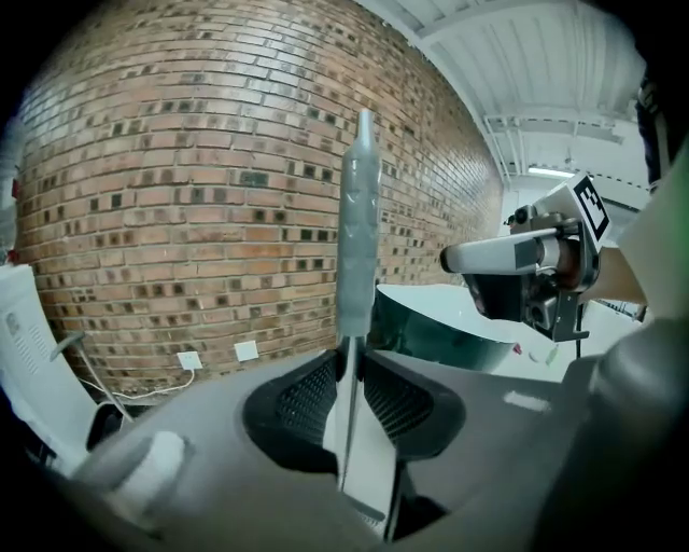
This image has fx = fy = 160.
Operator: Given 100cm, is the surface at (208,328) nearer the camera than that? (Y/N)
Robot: Y
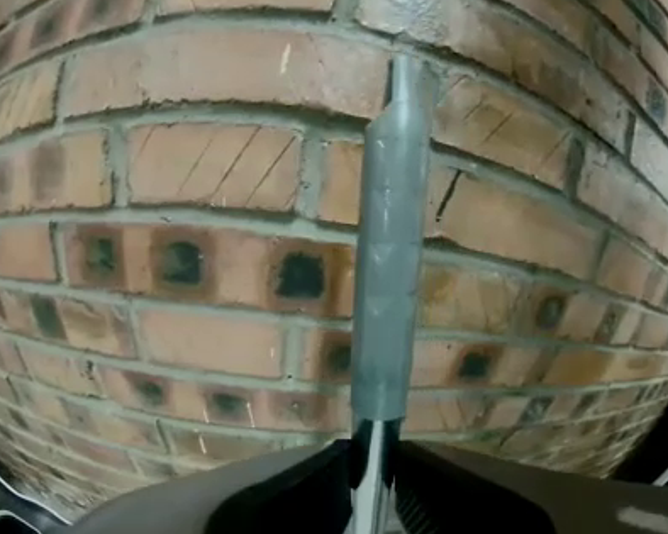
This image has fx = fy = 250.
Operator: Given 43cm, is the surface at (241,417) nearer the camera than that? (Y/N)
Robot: Y
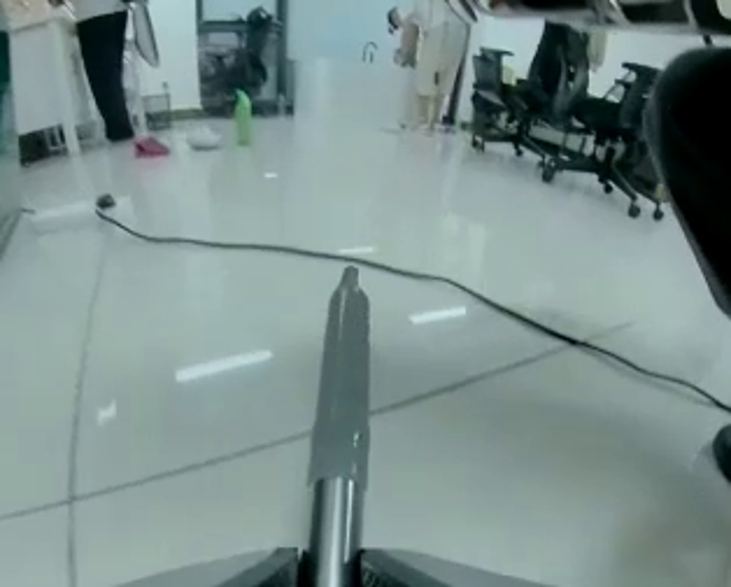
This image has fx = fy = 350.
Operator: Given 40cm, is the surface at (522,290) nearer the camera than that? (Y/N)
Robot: N
